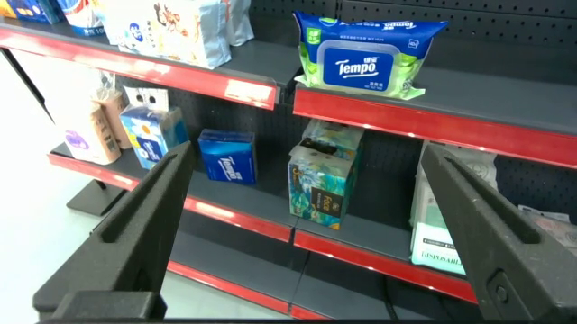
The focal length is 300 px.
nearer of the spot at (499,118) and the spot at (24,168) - The spot at (499,118)
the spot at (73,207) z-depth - 73 in
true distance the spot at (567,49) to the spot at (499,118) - 13 in
